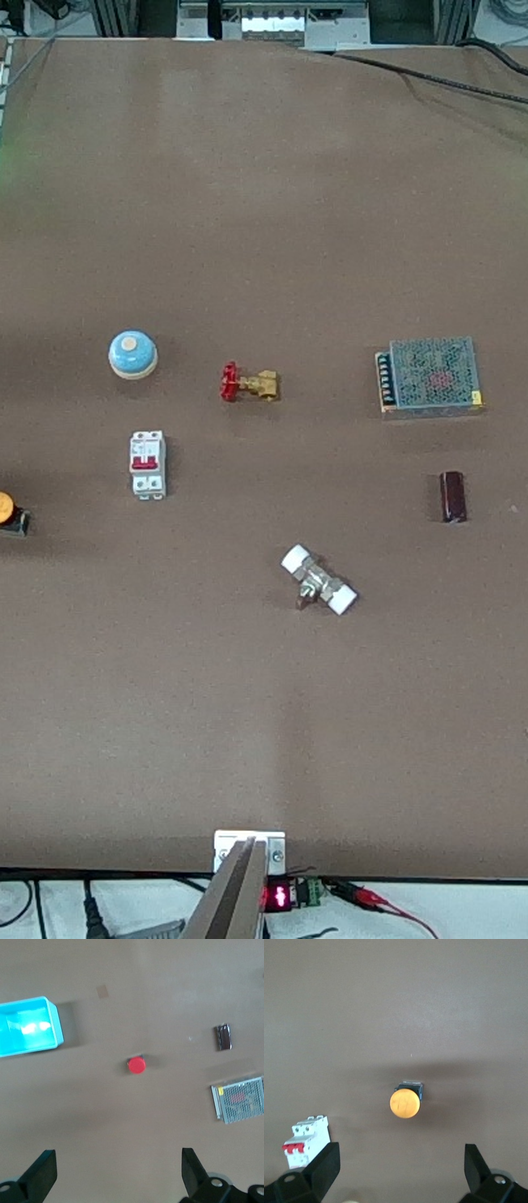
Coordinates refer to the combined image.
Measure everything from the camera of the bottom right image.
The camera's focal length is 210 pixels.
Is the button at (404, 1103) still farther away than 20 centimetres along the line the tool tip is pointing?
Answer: Nope
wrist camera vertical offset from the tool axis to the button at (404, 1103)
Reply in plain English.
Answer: Nudge it 0.6 centimetres up.
